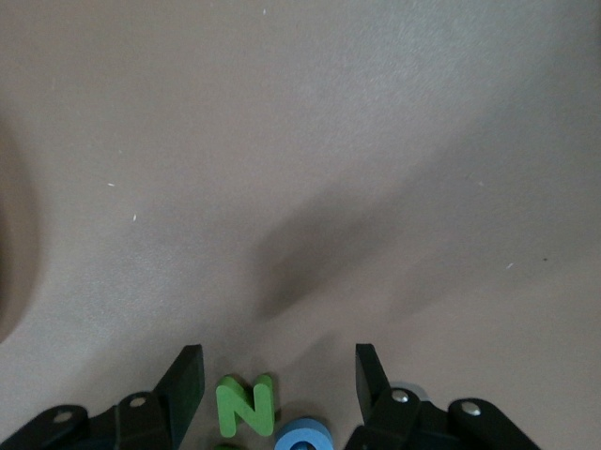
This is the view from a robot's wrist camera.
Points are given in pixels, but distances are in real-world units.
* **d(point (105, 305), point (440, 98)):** 20.5 centimeters
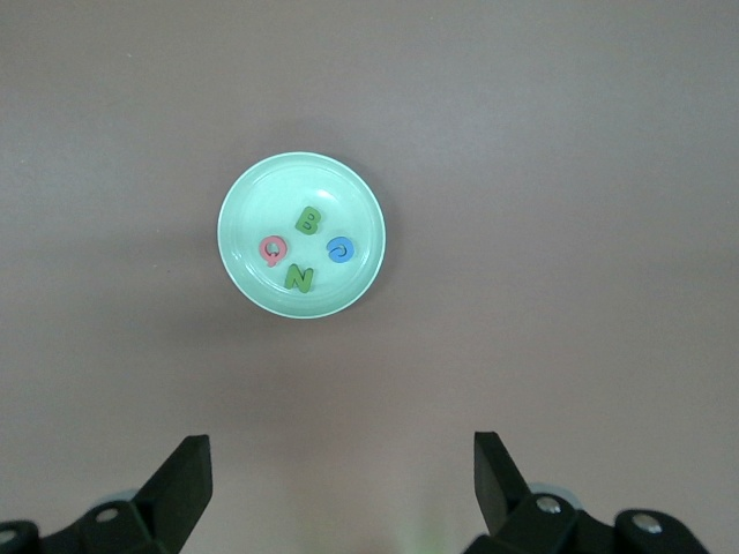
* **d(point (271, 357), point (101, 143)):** 33.2 centimeters
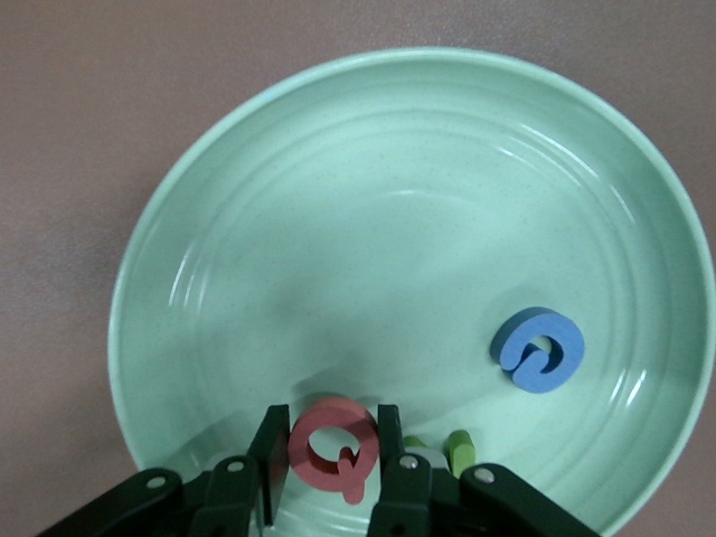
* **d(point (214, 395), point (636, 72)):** 18.8 centimeters
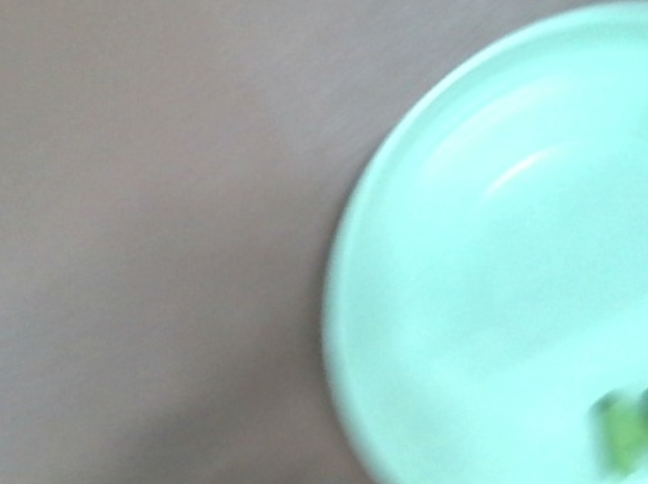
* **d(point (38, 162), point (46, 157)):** 0.4 centimeters
